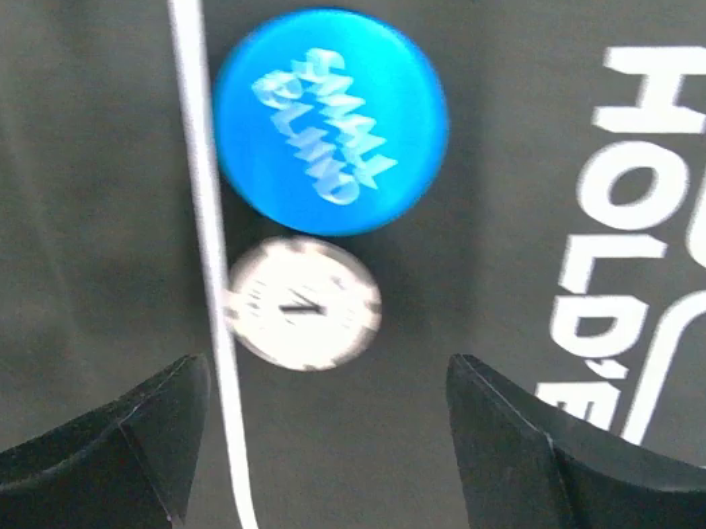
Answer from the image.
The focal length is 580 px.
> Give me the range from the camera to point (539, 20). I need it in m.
0.128 meters
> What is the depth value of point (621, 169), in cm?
14.4 centimeters
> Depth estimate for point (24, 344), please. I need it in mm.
163 millimeters
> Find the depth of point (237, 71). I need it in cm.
12.5 centimeters
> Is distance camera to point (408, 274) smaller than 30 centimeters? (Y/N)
Y
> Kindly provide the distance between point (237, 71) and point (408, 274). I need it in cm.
6.6 centimeters
